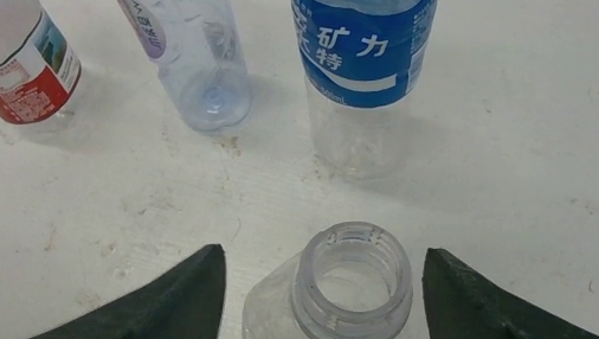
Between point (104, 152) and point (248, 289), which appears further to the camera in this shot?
point (104, 152)

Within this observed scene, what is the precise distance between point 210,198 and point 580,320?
0.828ft

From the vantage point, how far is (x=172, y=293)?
0.344 feet

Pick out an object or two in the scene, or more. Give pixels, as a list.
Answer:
- uncapped bottle (353, 322)

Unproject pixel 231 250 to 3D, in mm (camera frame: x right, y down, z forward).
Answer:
(-44, 53, 336)

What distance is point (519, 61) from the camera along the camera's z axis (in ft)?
1.258

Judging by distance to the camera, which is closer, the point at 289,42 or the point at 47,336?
the point at 47,336

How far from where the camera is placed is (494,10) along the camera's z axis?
40.3 centimetres

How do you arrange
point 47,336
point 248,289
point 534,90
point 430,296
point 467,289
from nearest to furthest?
point 47,336 < point 467,289 < point 430,296 < point 248,289 < point 534,90

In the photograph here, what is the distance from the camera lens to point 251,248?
33.7cm

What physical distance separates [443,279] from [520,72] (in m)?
0.310

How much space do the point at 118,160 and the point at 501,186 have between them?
0.870ft

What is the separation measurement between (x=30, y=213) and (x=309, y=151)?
0.192 m

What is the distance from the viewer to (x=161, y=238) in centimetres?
34.2

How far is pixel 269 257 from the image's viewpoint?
0.333 metres

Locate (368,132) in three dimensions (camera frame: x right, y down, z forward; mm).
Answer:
(39, -21, 288)

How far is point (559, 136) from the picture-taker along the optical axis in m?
0.357

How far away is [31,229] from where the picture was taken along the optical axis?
0.349 m
